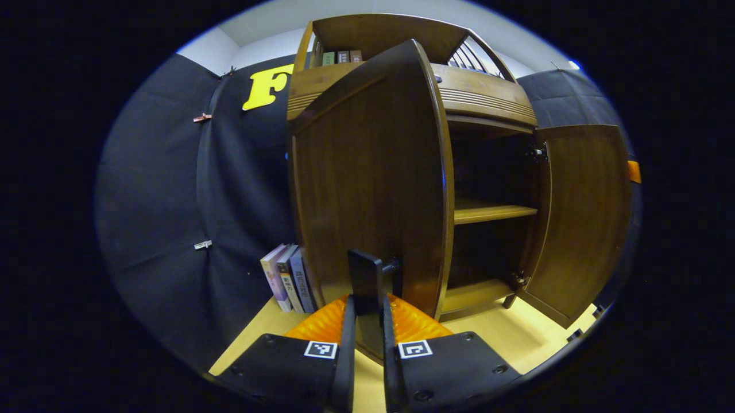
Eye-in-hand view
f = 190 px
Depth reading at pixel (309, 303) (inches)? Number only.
20.5

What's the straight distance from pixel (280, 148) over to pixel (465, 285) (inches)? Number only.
36.3

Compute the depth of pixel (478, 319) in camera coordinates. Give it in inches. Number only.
15.4

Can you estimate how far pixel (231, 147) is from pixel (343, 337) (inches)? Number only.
37.6

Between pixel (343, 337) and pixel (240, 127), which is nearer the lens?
pixel (343, 337)

